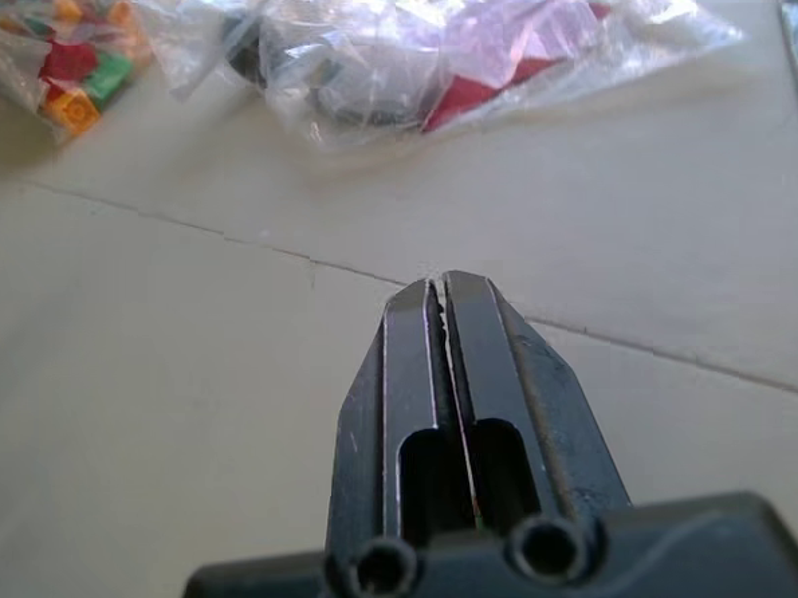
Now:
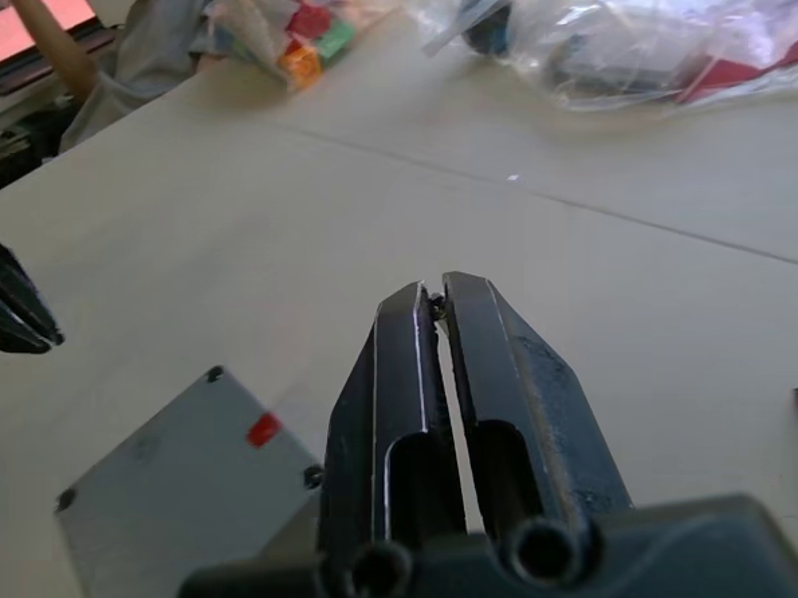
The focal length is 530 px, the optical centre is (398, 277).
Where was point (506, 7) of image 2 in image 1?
[257, 39]
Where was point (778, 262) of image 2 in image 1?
hidden
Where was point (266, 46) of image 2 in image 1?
[23, 94]
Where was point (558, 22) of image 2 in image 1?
[293, 56]
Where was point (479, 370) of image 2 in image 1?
on the gripper
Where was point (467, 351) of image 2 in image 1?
on the gripper
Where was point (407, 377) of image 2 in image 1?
on the gripper
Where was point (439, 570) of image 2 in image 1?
on the gripper
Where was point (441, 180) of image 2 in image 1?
[184, 246]
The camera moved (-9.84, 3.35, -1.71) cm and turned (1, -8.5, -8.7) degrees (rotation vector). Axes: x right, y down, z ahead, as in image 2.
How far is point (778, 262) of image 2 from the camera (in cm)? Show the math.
In image 1: hidden, so can't triangulate
Depth ~ 22.8 cm
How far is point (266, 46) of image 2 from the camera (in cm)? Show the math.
In image 1: (23, 94)
Lens distortion: too large to triangulate
Depth ~ 51.4 cm
